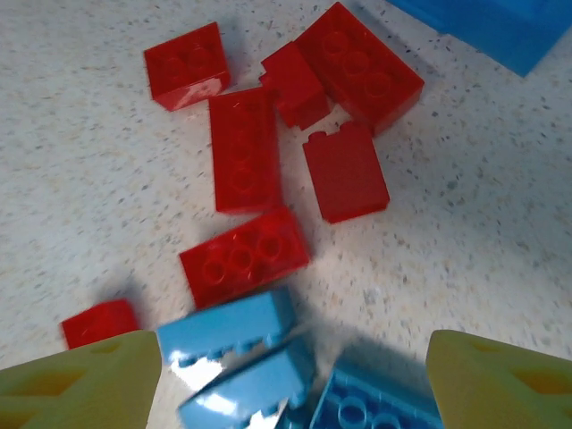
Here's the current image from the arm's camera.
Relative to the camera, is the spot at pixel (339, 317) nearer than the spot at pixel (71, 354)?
No.
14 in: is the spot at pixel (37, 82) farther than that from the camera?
No.
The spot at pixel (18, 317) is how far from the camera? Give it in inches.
It's about 9.1 in away.
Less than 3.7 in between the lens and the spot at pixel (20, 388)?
Yes.
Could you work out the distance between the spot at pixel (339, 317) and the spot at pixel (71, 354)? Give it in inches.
About 5.3 in.
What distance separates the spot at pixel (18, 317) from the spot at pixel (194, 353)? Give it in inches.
They're about 5.8 in apart.
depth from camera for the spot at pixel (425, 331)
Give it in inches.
Estimated at 6.9 in.
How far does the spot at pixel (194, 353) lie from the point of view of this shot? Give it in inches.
I'd say 6.6 in.
